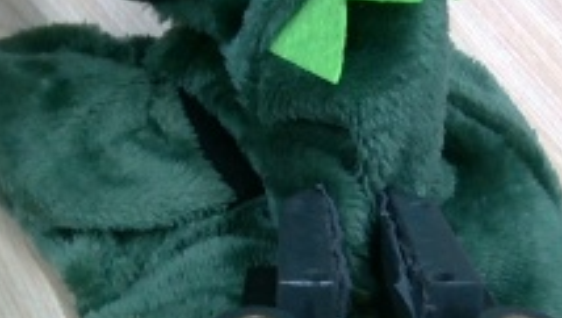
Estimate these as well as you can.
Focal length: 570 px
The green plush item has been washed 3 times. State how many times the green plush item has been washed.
The green plush item has been washed 3 times.
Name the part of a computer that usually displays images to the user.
The monitor
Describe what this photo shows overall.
A fuzzy dark green item, which looks like a plush garment or costume, lies crumpled on a pale wood-look surface. Bright green pieces stick out near the top, and two dark gripper fingers reach in from the bottom edge.
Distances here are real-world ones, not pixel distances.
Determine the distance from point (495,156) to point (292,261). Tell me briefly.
roughly 2.5 inches
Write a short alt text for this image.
Black gripper fingers over a fuzzy dark green plush item on a light wood-look surface.
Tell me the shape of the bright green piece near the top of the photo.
It is roughly triangular, narrowing to a point toward the bottom.
